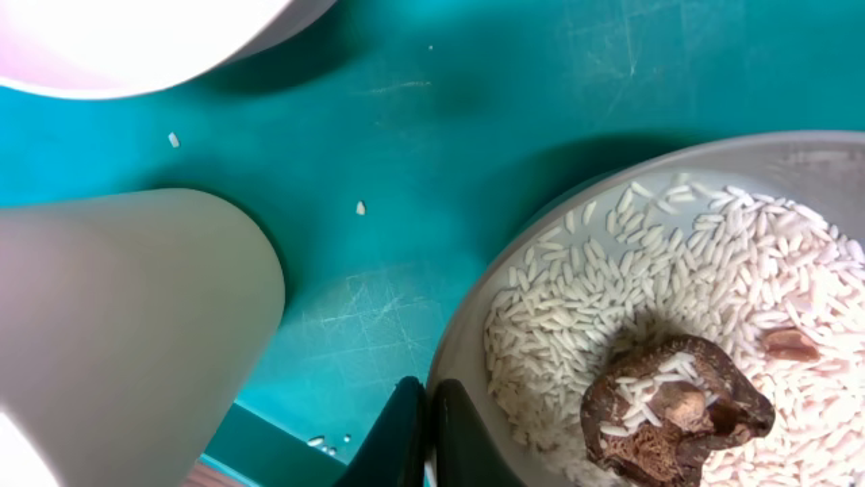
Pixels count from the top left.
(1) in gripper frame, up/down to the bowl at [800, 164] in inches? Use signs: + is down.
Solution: -1.8
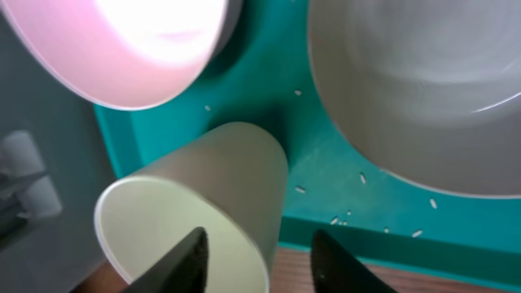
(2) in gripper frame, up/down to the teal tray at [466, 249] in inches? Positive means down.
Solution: +2.0
